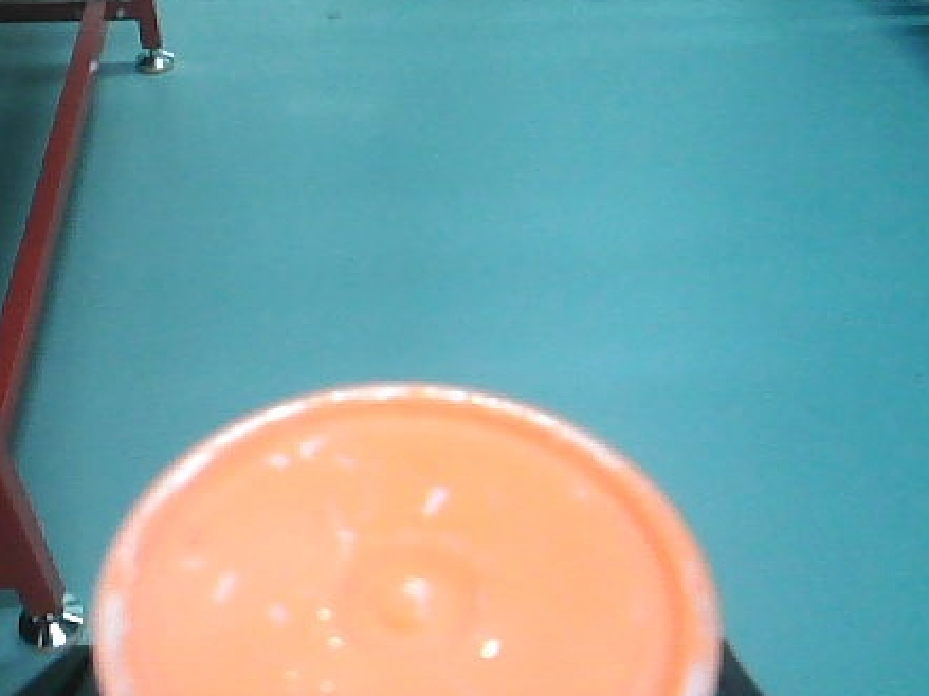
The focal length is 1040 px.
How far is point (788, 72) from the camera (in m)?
2.184
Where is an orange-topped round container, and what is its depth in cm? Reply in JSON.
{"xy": [407, 650], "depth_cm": 9.5}
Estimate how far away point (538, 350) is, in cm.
161.5
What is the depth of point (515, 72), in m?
2.191
